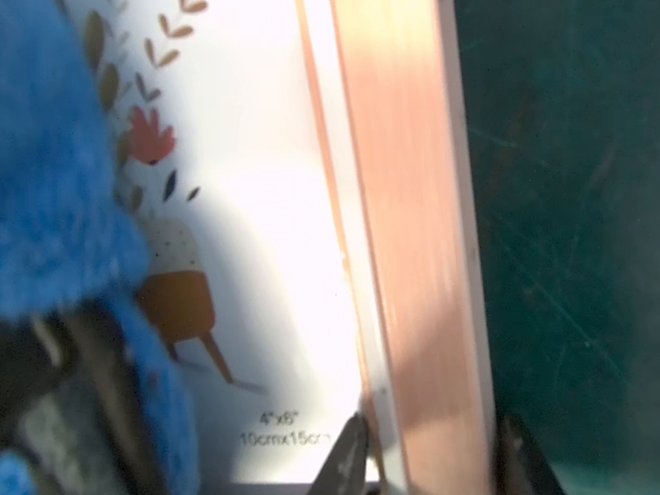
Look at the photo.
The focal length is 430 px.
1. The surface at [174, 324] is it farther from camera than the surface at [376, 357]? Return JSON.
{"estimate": true}
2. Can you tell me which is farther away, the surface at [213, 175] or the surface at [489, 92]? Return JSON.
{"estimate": "surface at [213, 175]"}
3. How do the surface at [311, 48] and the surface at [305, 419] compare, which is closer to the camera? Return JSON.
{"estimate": "surface at [311, 48]"}
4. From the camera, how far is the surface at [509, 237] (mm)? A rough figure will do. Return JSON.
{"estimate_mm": 82}
